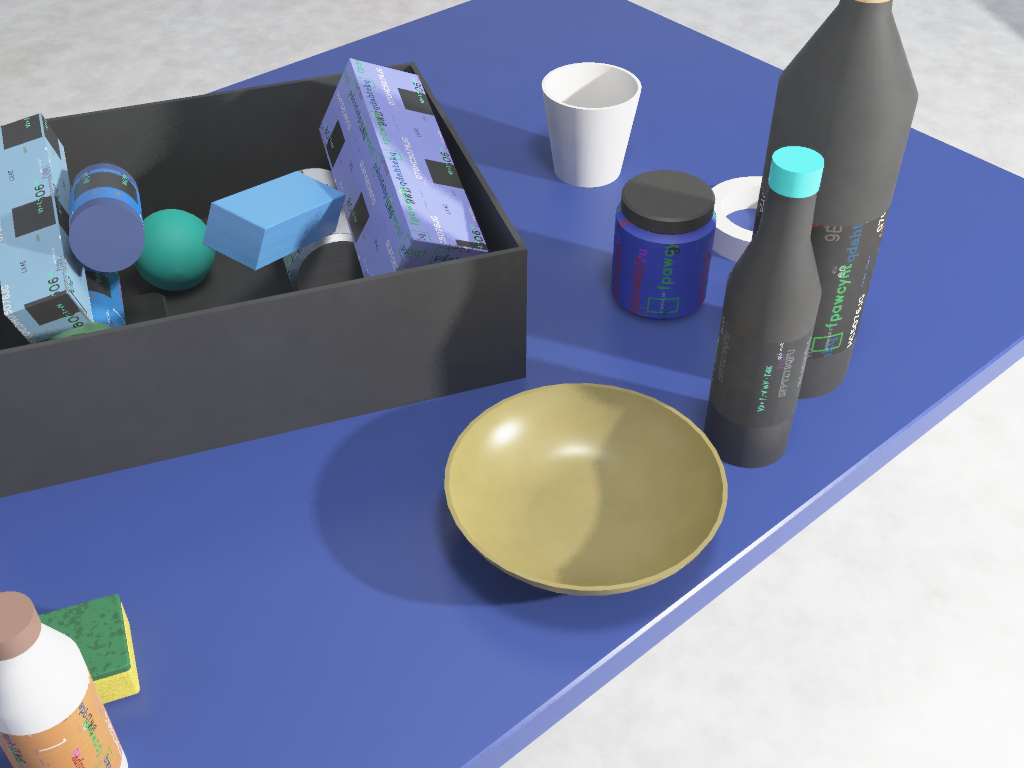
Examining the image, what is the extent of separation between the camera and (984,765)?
1.455 m

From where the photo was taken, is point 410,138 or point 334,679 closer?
point 334,679

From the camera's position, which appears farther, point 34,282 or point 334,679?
point 34,282

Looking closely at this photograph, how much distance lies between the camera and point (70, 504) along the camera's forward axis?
780 millimetres

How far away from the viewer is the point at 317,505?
779 millimetres

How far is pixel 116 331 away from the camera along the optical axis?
72.9 cm

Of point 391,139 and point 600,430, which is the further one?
point 391,139

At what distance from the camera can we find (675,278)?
89.4 cm

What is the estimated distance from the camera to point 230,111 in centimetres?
97.5

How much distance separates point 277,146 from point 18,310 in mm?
316

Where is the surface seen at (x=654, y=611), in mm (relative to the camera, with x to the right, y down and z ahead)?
(89, 142, 713)

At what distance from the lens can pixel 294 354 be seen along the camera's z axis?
78.8 centimetres

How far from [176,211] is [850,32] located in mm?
536

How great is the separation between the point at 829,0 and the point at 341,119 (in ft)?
8.595

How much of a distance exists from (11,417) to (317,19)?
2563mm

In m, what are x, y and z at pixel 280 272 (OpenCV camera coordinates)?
(-0.197, -0.095, 0.972)

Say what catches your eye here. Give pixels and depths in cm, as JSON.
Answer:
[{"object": "block", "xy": [273, 219], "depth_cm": 79.0}, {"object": "cup", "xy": [589, 131], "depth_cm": 102.6}]

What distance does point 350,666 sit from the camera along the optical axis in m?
0.683
